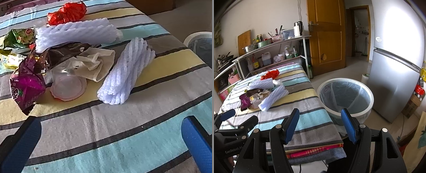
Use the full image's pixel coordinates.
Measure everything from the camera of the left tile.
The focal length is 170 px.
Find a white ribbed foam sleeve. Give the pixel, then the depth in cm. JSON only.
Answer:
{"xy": [127, 70], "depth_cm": 19.6}

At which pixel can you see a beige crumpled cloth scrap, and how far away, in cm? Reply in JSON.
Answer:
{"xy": [98, 62], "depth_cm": 19.9}

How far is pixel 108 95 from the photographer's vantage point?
0.615 ft

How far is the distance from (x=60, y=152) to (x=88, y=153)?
2.8cm

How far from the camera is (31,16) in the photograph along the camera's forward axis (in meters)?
0.40

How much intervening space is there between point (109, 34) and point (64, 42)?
65 millimetres

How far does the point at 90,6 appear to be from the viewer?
0.42 metres

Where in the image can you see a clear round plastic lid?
[69, 88]

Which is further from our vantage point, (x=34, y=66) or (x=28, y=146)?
(x=34, y=66)

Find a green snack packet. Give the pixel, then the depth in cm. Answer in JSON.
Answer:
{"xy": [20, 38], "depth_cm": 26.7}

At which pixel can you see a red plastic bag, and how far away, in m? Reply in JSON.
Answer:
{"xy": [66, 14], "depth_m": 0.296}

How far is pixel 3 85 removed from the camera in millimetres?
228

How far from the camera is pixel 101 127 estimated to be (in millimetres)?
181

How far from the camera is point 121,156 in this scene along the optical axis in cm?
15.6

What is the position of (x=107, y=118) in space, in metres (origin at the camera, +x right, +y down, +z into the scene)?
(0.002, 0.036, 0.188)

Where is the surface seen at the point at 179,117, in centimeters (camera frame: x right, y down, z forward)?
(8.4, 3.7, 18.1)

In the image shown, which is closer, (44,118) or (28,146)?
(28,146)

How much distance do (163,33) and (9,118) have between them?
304 mm

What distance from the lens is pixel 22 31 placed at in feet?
0.93

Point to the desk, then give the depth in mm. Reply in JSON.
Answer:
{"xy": [85, 143], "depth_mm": 168}

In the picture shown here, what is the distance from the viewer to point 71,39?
0.20 m

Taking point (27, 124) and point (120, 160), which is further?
point (120, 160)

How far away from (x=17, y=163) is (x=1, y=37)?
365mm
